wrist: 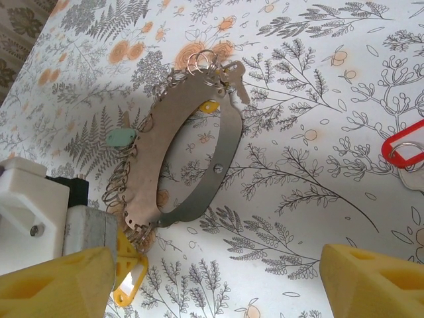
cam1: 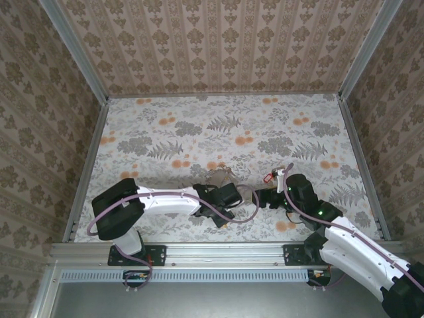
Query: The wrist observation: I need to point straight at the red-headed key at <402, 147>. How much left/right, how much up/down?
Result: right 4.6 inches and up 0.4 inches
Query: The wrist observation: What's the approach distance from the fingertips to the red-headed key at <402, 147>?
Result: ~3.0 inches
